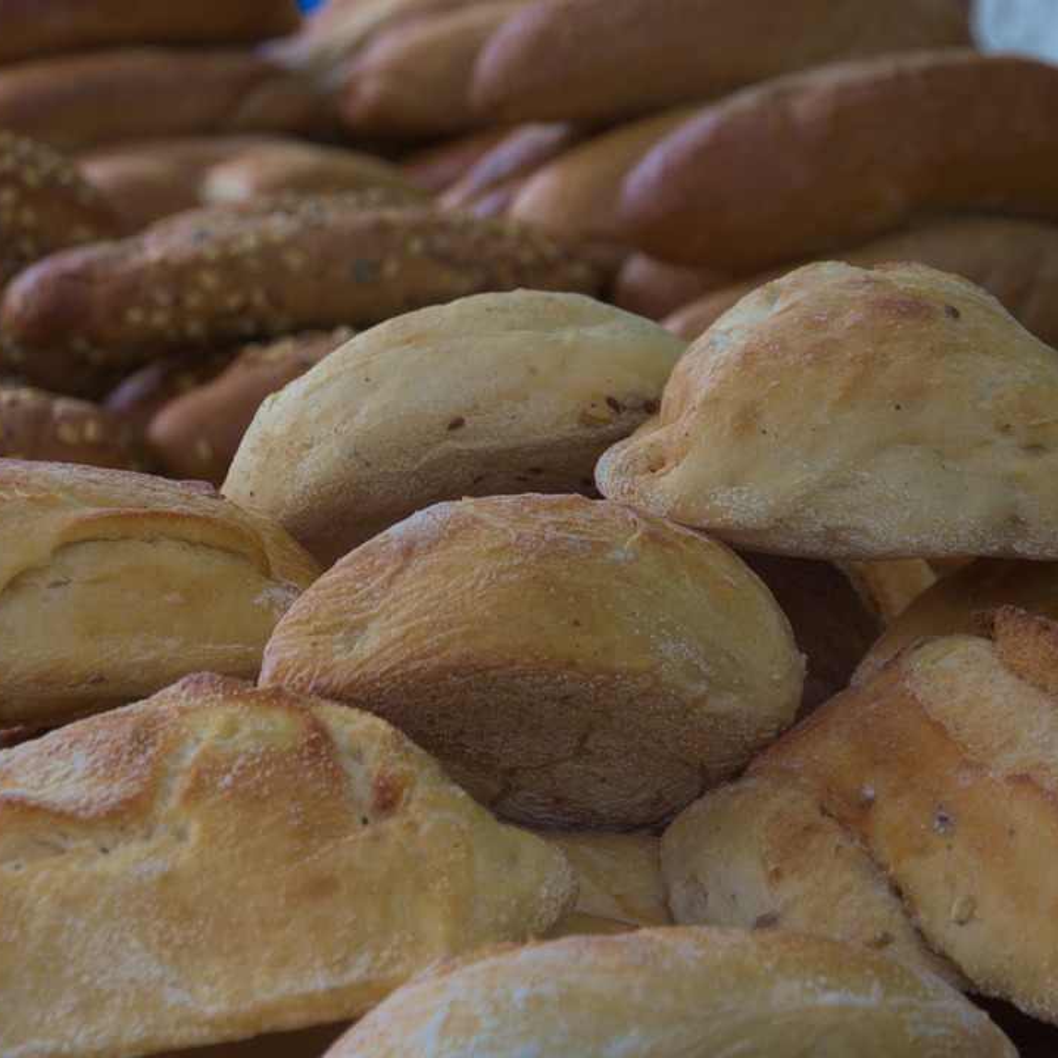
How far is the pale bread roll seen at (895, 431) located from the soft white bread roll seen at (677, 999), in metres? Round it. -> That's roughly 0.15 m.
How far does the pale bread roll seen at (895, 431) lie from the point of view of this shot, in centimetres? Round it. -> It's about 52 cm away.
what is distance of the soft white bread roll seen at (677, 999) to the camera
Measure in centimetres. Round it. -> Its depth is about 42 cm.
